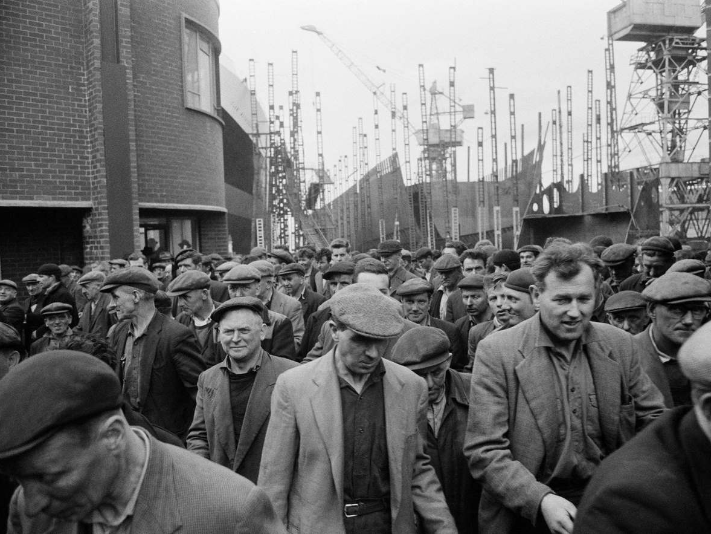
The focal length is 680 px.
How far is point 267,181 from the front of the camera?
3078cm

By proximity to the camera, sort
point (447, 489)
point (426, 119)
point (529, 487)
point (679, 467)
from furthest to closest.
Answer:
point (426, 119) > point (447, 489) > point (529, 487) > point (679, 467)

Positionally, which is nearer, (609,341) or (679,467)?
(679,467)

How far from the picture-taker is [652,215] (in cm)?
1672

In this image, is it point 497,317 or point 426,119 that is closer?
point 497,317

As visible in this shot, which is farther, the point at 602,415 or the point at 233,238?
the point at 233,238

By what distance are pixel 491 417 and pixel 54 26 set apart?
12.7 meters

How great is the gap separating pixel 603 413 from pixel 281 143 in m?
32.8

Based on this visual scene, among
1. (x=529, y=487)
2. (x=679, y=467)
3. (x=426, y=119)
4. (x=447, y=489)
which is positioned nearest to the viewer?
(x=679, y=467)

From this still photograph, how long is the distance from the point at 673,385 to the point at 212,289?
5899 mm

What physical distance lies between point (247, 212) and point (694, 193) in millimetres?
19325

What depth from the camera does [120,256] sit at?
1321 centimetres

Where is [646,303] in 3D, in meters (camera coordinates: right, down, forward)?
(2.07, 0.26, 4.75)

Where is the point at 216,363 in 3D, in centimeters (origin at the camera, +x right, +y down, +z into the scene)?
(-114, 79, 558)

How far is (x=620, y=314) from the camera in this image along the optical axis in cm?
486

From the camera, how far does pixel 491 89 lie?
2078 centimetres

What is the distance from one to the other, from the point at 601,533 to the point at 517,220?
763 inches

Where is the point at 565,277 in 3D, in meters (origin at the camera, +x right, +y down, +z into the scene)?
(0.95, 0.05, 3.02)

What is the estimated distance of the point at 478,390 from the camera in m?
3.02

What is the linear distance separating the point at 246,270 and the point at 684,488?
17.6 ft

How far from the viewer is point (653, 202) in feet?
55.3

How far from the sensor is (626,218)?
18.5m

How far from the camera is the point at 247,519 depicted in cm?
186
